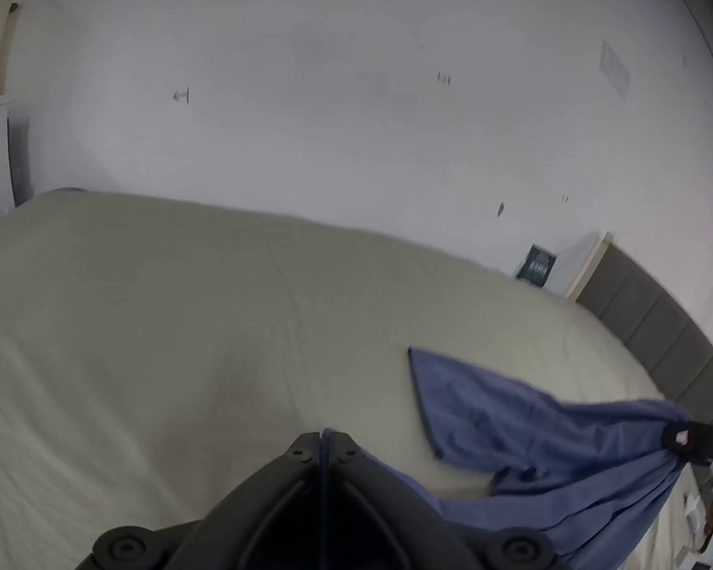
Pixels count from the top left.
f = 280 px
Estimate how far from the lens point 181,316 is.
A) 16 in B) 8 in C) 22 in D) 11 in
D) 11 in

Estimate how far from the lens point 294,409 is.
A) 5 in B) 9 in C) 16 in
B) 9 in

Estimate how far from the lens point 371,364 is.
A) 22 in B) 4 in C) 13 in D) 8 in
C) 13 in

